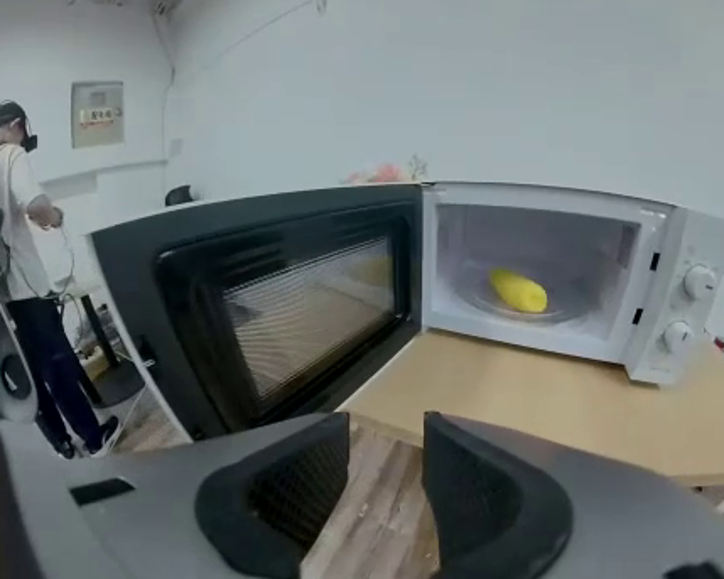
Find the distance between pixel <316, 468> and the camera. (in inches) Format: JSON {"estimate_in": 3.4}
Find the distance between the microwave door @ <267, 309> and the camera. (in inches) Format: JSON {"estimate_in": 8.0}
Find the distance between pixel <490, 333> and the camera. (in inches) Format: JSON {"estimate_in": 14.7}
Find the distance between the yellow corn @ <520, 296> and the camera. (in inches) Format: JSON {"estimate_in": 13.8}
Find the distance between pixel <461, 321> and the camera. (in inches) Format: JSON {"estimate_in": 15.5}
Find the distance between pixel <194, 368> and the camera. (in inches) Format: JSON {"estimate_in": 6.1}
